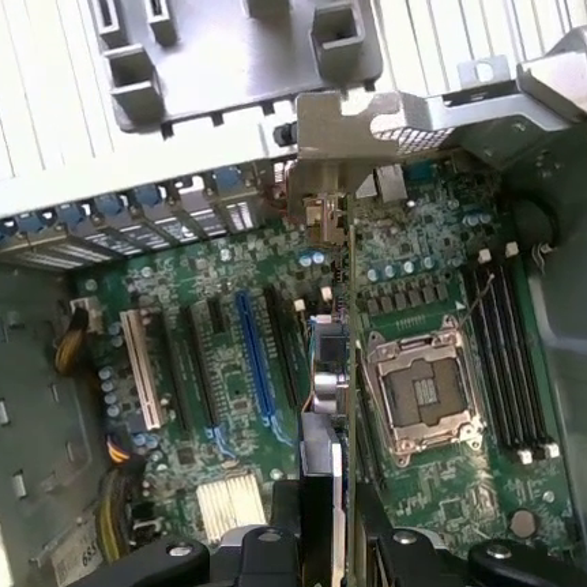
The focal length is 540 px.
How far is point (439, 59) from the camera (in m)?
0.403
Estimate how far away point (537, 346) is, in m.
0.397
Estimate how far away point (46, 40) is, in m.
0.398
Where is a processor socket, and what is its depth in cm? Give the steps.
Location: (420, 375)
Endpoints: (410, 338), (437, 445)
Span in the image = sqrt((437 - 410)^2 + (445 - 338)^2) = 110 px
Physical span ≈ 8.1 cm
Distance from the camera = focal length * physical span / span in the image = 540 * 8.1 / 110 = 39.8 cm
